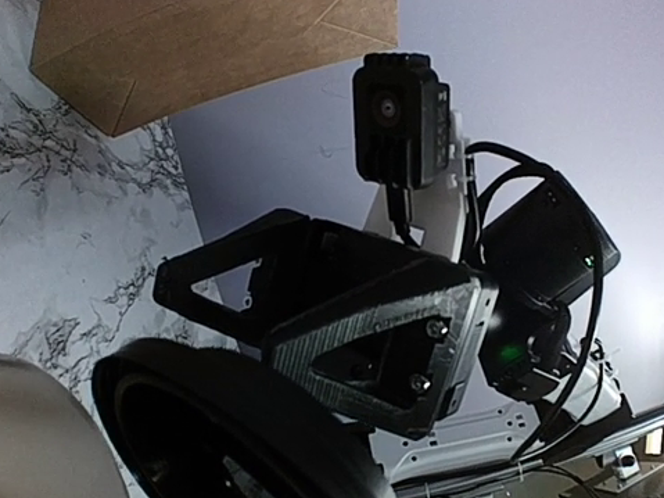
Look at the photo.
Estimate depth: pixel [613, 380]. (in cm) I'd estimate 42.1 centimeters.
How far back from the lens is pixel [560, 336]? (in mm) That's 272 millimeters.
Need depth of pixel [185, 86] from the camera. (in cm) Depth: 34.6 centimeters.
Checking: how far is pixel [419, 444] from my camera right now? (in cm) The depth is 44.4 centimeters.
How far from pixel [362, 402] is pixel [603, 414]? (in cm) approx 37.5 centimeters
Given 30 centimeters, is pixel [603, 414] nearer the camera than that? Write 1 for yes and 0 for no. 0
